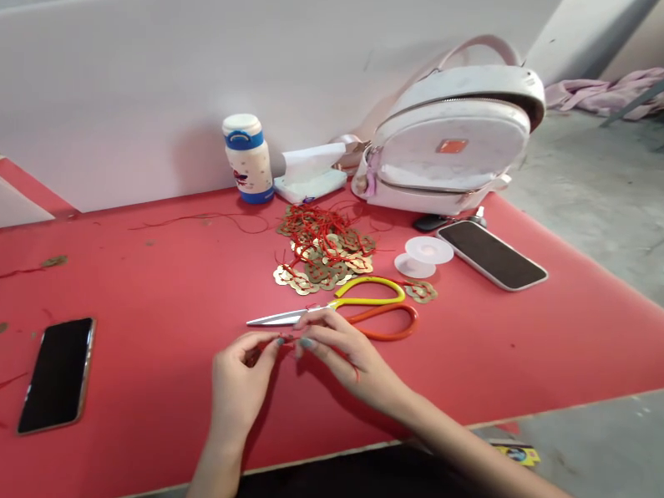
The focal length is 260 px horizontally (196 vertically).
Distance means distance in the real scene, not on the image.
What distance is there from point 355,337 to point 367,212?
31.4 cm

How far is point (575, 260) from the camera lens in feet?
1.77

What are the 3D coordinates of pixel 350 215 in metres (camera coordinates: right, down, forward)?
(0.032, -0.087, 0.540)

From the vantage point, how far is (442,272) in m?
0.48

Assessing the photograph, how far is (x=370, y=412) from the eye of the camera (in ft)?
1.14

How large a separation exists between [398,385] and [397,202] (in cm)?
35.1

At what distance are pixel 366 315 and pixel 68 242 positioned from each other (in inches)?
23.51

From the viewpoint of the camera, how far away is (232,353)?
286 mm

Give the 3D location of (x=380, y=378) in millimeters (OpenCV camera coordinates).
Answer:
(42, 165, 294)

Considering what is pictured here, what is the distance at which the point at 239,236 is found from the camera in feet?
1.58

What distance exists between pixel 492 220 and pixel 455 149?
0.745 feet

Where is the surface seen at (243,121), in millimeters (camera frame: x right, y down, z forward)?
(-132, -260, 366)

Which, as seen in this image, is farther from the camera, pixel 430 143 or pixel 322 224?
pixel 322 224

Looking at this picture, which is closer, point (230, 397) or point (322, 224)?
point (230, 397)

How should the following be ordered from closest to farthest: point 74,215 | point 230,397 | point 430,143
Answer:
point 230,397, point 430,143, point 74,215

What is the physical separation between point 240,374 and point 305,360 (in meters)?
0.11

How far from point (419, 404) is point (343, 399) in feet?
0.29

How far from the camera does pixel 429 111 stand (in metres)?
0.37

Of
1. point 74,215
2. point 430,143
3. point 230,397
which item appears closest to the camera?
point 230,397

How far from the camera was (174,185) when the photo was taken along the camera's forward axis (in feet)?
1.70

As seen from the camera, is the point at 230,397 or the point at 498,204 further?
the point at 498,204

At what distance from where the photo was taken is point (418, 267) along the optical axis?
0.48 m

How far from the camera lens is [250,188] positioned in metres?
0.48
